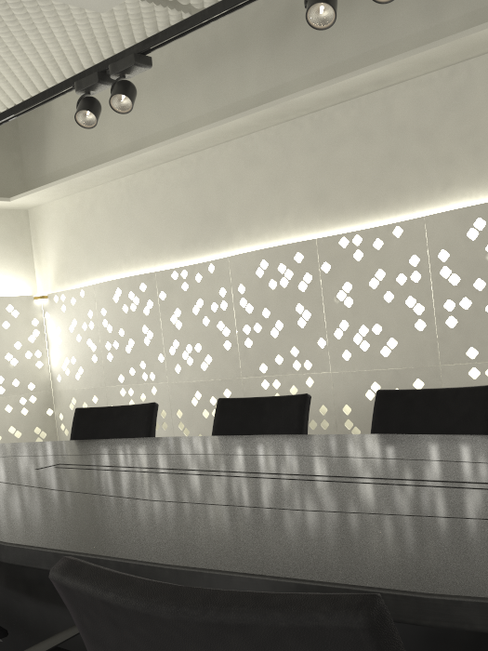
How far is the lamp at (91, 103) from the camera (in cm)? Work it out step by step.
Edge pixels: (104, 70), (83, 128)
Actual size ≈ 24.5 cm
Size in pixels = √((104 - 83)² + (128 - 70)²) = 62 px
Focal length ≈ 820 px
Depth = focal length × actual size / size in pixels = 820 × 24.5 / 62 = 324.0 cm
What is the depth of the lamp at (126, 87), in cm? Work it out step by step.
Edge pixels: (143, 54), (116, 112)
Actual size ≈ 24.4 cm
Size in pixels = √((143 - 116)² + (112 - 54)²) = 64 px
Depth = focal length × actual size / size in pixels = 820 × 24.4 / 64 = 312.6 cm
